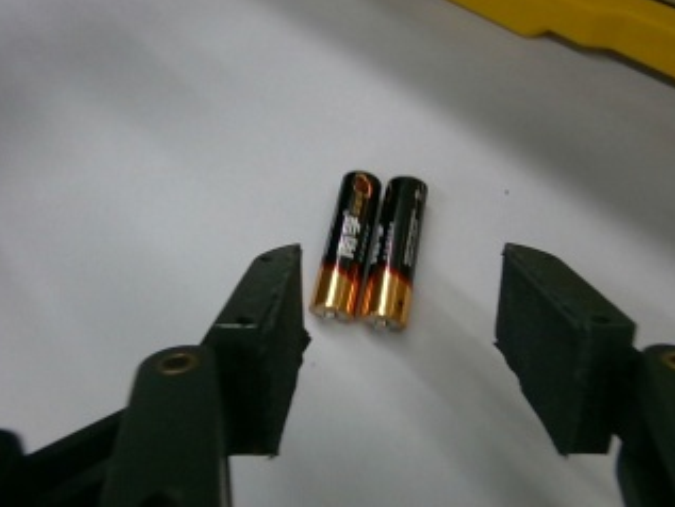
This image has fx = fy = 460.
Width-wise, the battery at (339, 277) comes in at 1.3 centimetres.
